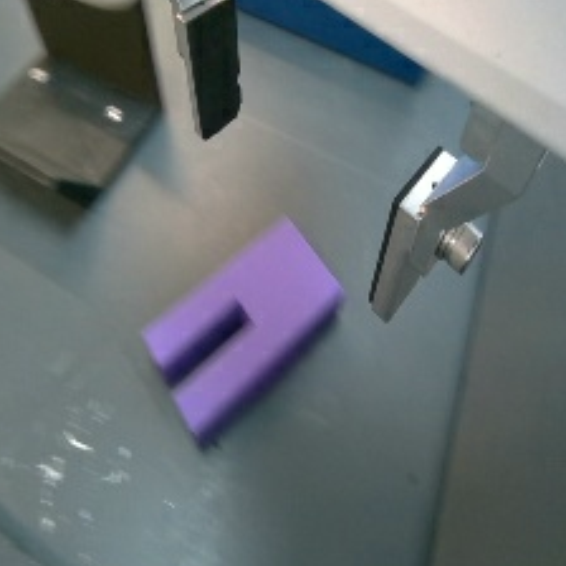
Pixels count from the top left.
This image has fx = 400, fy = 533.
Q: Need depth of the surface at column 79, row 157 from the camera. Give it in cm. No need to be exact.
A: 28cm
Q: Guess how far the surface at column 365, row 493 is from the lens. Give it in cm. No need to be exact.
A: 20cm
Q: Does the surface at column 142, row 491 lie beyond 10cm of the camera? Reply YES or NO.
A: YES
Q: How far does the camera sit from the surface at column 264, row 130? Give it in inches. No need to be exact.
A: 12in
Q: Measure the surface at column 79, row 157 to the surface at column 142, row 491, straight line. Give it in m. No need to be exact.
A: 0.18m
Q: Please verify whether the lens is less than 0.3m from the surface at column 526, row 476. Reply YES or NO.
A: YES
